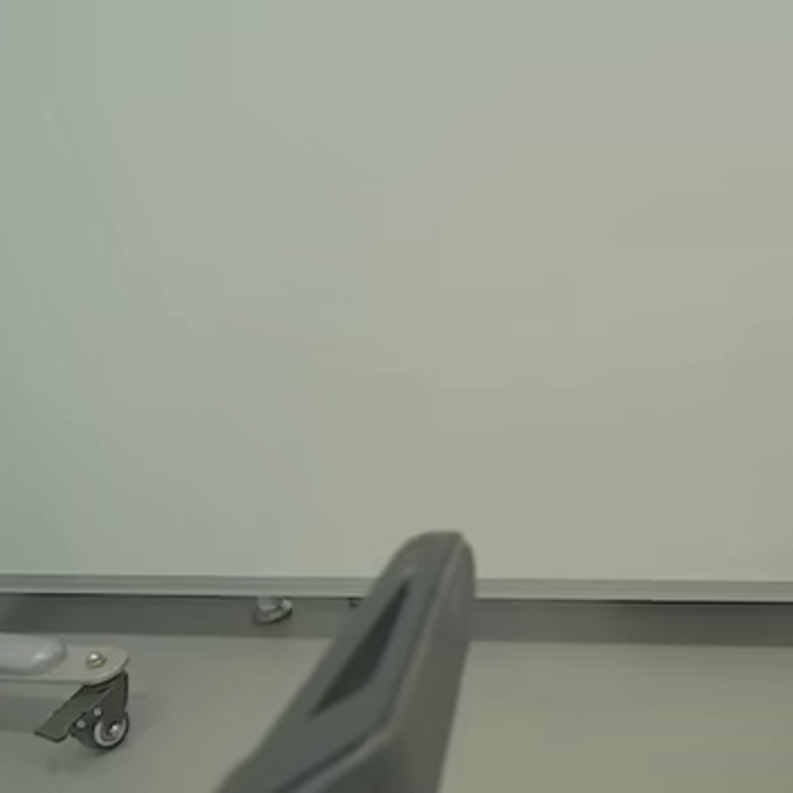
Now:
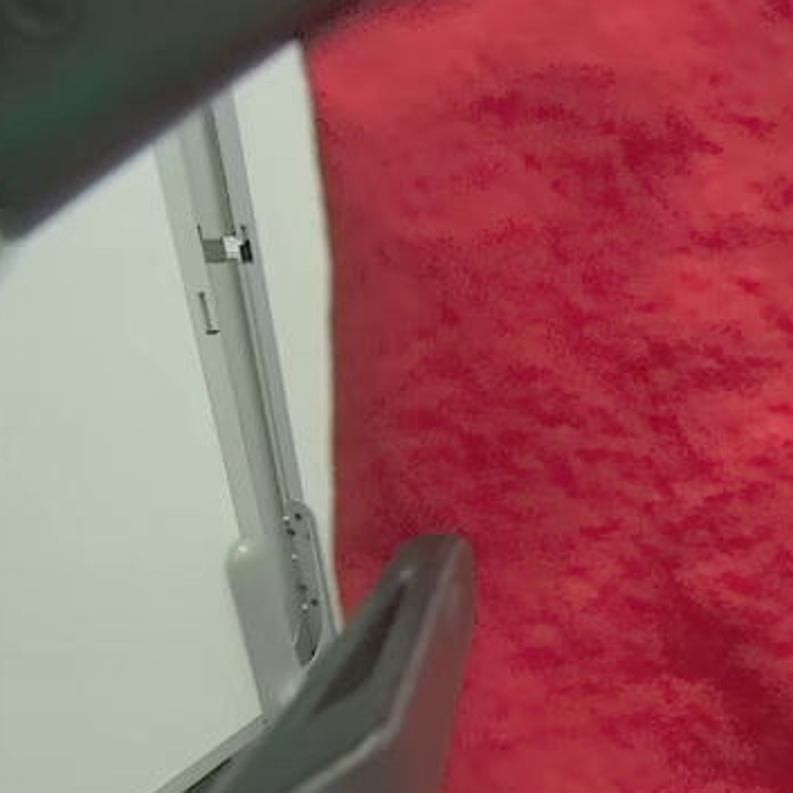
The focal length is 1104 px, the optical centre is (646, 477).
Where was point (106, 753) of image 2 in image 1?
out of view
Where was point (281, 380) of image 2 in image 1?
out of view
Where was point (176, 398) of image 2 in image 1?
out of view
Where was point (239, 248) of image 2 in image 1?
out of view
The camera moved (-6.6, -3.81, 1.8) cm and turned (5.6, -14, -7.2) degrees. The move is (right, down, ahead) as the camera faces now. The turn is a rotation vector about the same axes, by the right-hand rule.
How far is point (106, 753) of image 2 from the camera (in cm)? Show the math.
In image 1: out of view, so can't triangulate
Depth ~ 86.1 cm
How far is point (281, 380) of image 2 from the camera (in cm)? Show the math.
In image 1: out of view, so can't triangulate
Depth ~ 103.5 cm
